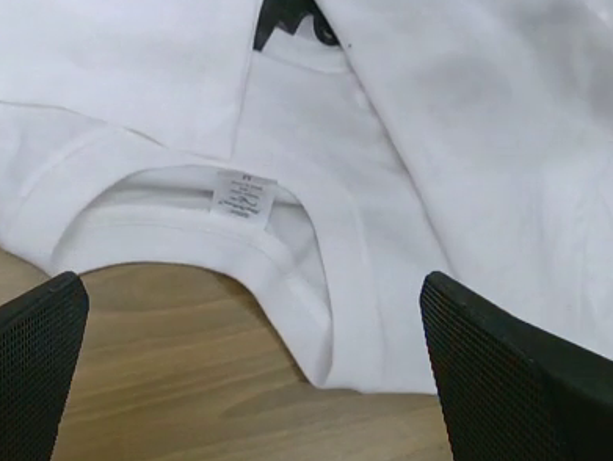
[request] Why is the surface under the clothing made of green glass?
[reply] It isn't; it looks like brown wood.
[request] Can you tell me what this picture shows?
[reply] A white shirt with a tag in its collar lies partly folded on a brown wooden surface, with two dark gripper fingers reaching in from the bottom corners.
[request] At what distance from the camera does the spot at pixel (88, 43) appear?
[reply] Approximately 30.2 centimeters
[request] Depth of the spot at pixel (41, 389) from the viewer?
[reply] Approximately 12.1 centimeters
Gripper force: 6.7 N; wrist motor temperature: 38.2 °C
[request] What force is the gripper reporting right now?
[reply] The gripper is reporting a force of 6.7 N.
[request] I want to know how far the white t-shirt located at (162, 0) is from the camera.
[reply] Approximately 31.7 centimeters
